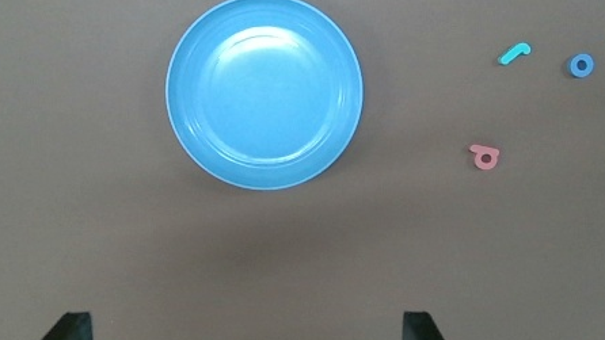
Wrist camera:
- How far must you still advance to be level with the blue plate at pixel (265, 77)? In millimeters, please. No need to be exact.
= 388
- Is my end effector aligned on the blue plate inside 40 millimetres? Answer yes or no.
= No
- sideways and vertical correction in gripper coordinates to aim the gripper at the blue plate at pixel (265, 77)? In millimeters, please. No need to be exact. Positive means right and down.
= [-8, -77]
